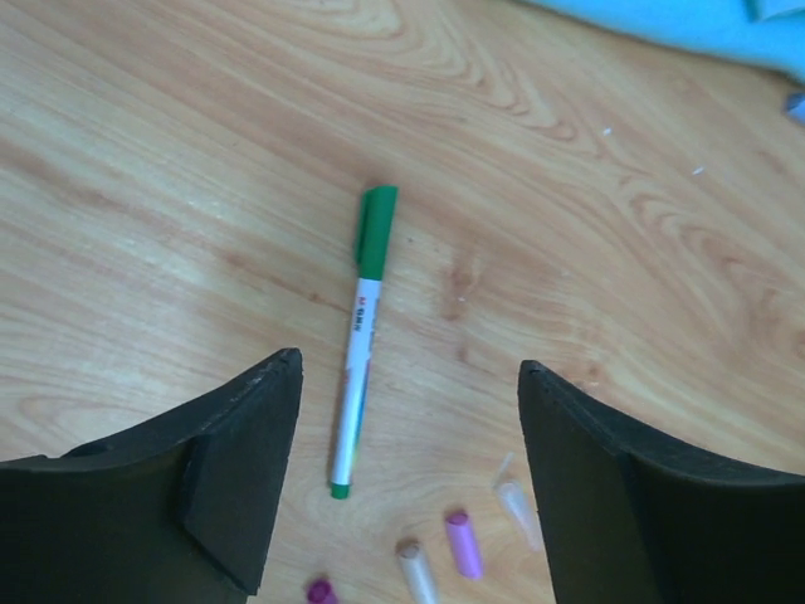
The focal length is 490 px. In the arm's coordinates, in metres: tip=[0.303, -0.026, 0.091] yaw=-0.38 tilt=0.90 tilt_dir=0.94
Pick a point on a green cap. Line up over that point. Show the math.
Green cap: at (379, 201)
Going straight down, the gripper lands at: (361, 345)
Offset right in the image ≈ 0.005 m
Offset up in the image ≈ 0.062 m
Image right, in the arm's axes = (cos(yaw), sin(yaw)) = (cos(-0.38), sin(-0.38)) = (0.929, -0.371)
Image up, in the arm's axes = (-sin(yaw), cos(yaw)) = (0.371, 0.929)
Move = offset right · image right + offset up · image up = 0.005 · (0.929, -0.371) + 0.062 · (0.371, 0.929) = (0.028, 0.056) m
New position = tip + move = (0.303, -0.026) + (0.028, 0.056) = (0.331, 0.030) m
Length of the move = √(0.028² + 0.056²) = 0.063 m
Lined up before the move (within 0.02 m)? 0.063 ≥ 0.02, so no
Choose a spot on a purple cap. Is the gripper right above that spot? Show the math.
Purple cap: at (459, 527)
Going straight down, the gripper lands at: (361, 345)
Offset right in the image ≈ 0.053 m
Offset up in the image ≈ -0.091 m
Image right, in the arm's axes = (cos(yaw), sin(yaw)) = (cos(-0.38), sin(-0.38)) = (0.929, -0.371)
Image up, in the arm's axes = (-sin(yaw), cos(yaw)) = (0.371, 0.929)
Move = offset right · image right + offset up · image up = 0.053 · (0.929, -0.371) + (-0.091) · (0.371, 0.929) = (0.015, -0.104) m
New position = tip + move = (0.303, -0.026) + (0.015, -0.104) = (0.318, -0.130) m
Length of the move = √(0.015² + (-0.104)²) = 0.105 m
Lined up (within 0.02 m)? 0.105 ≥ 0.02, so no
